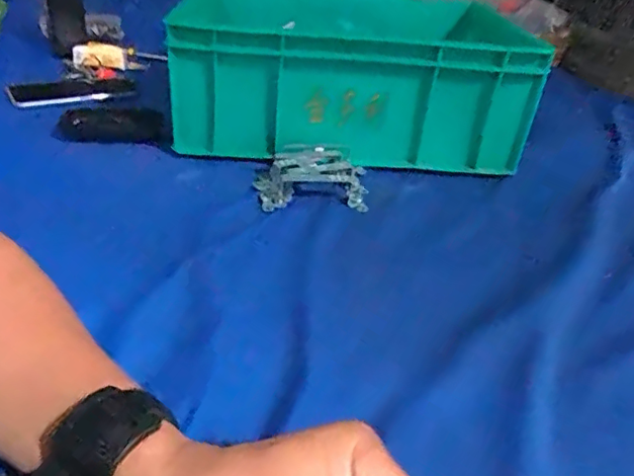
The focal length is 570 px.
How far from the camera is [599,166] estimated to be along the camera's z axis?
0.772m

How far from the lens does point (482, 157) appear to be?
0.653 meters

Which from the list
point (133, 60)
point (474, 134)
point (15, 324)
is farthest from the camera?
point (133, 60)

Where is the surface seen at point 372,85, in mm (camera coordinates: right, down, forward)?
(58, -159, 597)

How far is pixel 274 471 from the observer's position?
0.719 feet

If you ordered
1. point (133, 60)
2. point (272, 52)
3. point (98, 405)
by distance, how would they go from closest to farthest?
point (98, 405) < point (272, 52) < point (133, 60)

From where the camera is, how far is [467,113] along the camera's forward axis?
0.628m

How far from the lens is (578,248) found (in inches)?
23.12

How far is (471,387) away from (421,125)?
0.291 m

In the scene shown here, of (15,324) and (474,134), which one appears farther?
(474,134)

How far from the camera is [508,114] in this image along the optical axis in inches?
24.74

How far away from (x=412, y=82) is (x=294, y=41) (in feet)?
0.439

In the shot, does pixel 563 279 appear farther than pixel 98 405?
Yes

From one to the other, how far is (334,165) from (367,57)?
11.6 centimetres

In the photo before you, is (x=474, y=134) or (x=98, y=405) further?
(x=474, y=134)

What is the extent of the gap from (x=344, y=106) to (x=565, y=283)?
0.291m

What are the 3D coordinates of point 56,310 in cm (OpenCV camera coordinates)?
(-14.8, 4.1, 31.9)

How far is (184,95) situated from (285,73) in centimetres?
11.3

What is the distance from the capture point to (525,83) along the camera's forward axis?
624 mm

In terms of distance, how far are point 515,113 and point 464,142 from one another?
0.060 metres

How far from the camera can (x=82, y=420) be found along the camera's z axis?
249mm

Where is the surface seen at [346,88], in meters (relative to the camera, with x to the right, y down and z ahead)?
(0.030, -0.156, 0.595)

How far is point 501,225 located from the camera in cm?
62.2
